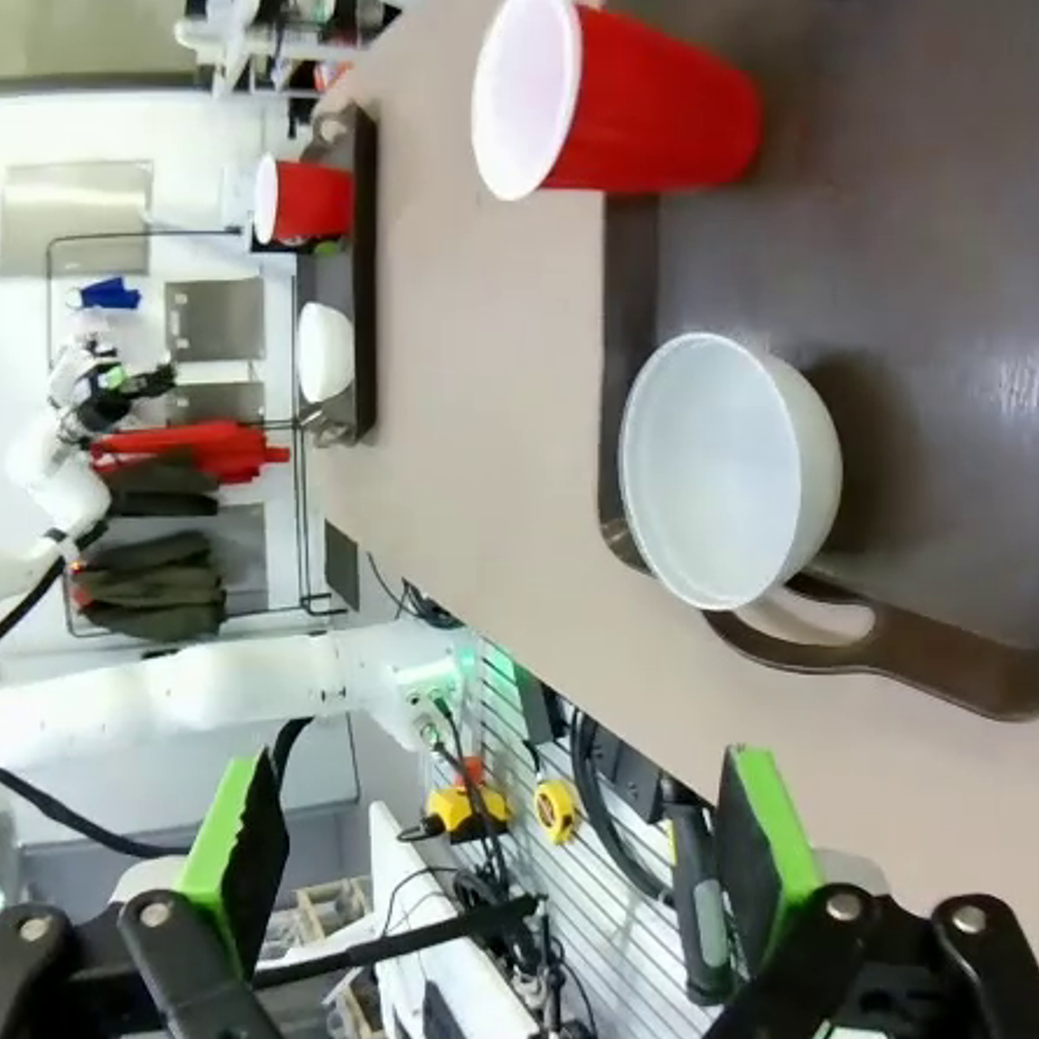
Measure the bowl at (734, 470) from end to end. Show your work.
Actual span ≈ 11.2 cm
Edges: (729, 339), (729, 610)
Apparent span = 610 − 339 = 271 px
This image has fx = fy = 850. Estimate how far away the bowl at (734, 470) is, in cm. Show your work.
Distance from the camera = focal length × actual span ÷ apparent span = 850 × 11.2 ÷ 271 = 35.1 cm
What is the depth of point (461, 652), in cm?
108.9
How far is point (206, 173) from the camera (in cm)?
362.3
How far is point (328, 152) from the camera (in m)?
0.990
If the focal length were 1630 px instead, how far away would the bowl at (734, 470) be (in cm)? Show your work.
Distance from the camera = focal length × actual span ÷ apparent span = 1630 × 11.2 ÷ 271 = 67.4 cm
